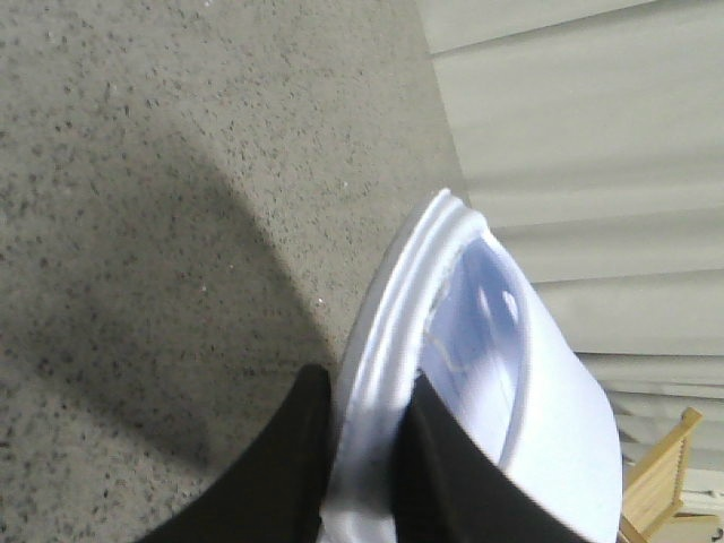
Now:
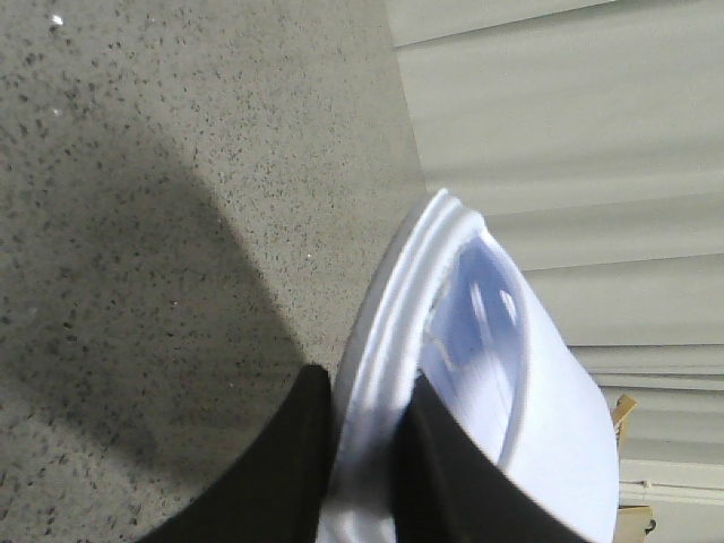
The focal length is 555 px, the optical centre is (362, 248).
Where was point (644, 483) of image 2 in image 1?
[711, 493]
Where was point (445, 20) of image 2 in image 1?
[483, 24]
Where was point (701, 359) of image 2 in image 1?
out of view
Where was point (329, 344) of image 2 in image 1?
hidden
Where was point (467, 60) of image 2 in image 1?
[508, 64]
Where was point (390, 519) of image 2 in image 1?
moved
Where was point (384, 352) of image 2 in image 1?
moved
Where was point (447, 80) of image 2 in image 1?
[487, 86]
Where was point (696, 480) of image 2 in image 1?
out of view
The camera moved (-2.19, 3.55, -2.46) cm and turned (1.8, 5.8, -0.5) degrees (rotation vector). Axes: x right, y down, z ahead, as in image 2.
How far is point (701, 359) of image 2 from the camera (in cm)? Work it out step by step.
Match in image 1: out of view, so can't triangulate
Depth ≈ 92.2 cm
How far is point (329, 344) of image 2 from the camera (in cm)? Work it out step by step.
Match in image 1: hidden, so can't triangulate
Depth ≈ 37.2 cm
